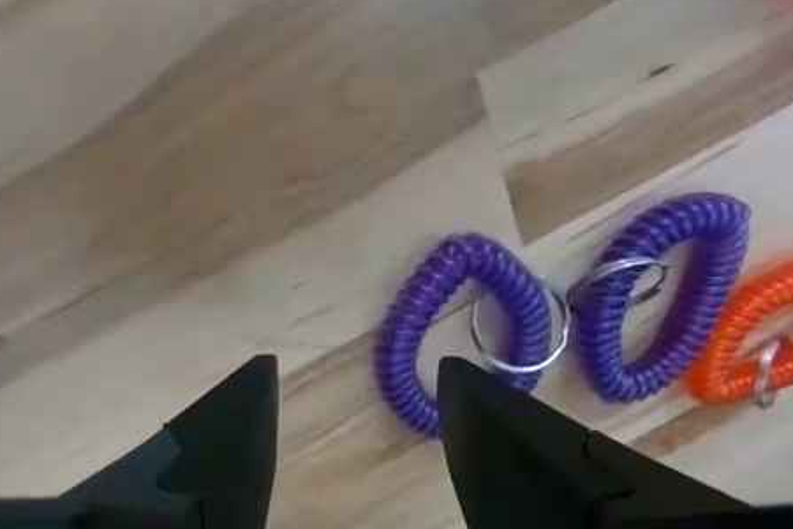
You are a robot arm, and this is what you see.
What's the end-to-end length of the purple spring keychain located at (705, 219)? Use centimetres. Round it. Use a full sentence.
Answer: In real life, the purple spring keychain located at (705, 219) is about 6 centimetres long.
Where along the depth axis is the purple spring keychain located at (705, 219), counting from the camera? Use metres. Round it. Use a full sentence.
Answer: From the viewpoint of this photo, the purple spring keychain located at (705, 219) is 0.15 metres away.
